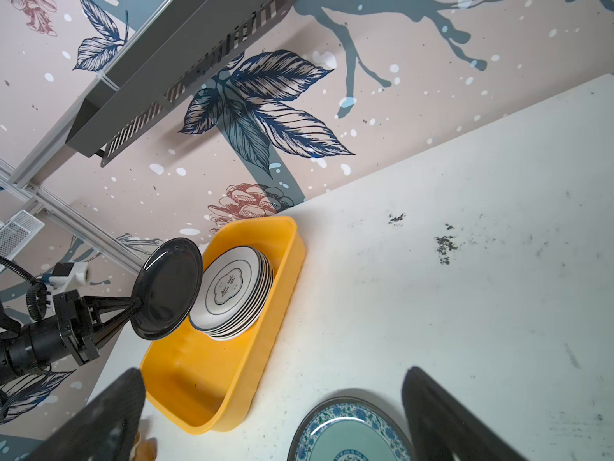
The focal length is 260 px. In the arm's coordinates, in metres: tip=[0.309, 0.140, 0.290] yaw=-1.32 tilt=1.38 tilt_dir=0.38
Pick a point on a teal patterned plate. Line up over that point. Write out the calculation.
Teal patterned plate: pixel (346, 434)
Going straight down, the gripper lands: below the image
Gap right in the image ~ -0.075 m
Gap up in the image ~ 0.051 m
Image right, in the arm's axes = (cos(yaw), sin(yaw)) = (cos(-1.32), sin(-1.32)) = (0.248, -0.969)
Image up, in the arm's axes = (-sin(yaw), cos(yaw)) = (0.969, 0.248)
Move = gap right * image right + gap up * image up = -0.075 * (0.248, -0.969) + 0.051 * (0.969, 0.248) = (0.031, 0.085) m
New position = tip + move = (0.309, 0.140) + (0.031, 0.085) = (0.340, 0.225) m
Length of the move = sqrt(0.031**2 + 0.085**2) = 0.090 m
Lined up before the move (within 0.02 m)? 0.090 >= 0.02, so no
